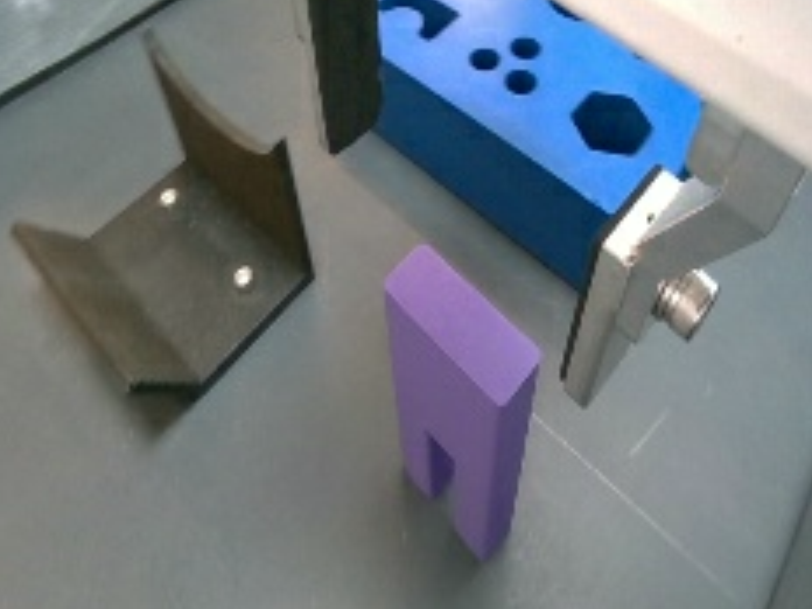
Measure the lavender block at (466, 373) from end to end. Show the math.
Physical size ~ 10.0 cm
Edges: (455, 274), (487, 556)
Apparent size = sqrt((487 - 455)**2 + (556 - 274)**2) = 284 px
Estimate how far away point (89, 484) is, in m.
0.260
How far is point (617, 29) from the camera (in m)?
0.078
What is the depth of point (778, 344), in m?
0.287
